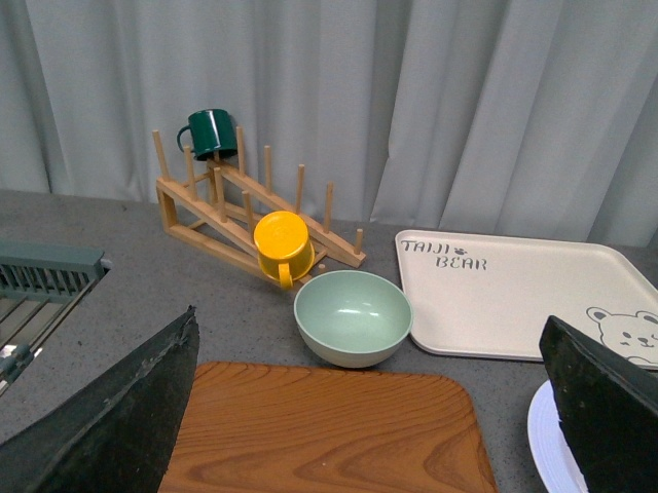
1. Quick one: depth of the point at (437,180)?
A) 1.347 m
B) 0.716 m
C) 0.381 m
B
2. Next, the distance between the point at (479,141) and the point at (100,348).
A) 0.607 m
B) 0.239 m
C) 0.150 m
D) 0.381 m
A
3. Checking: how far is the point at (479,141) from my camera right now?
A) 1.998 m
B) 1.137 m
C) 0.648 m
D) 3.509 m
C
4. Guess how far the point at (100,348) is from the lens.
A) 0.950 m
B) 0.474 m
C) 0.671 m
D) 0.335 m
B
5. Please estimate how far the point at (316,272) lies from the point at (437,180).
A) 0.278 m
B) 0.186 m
A
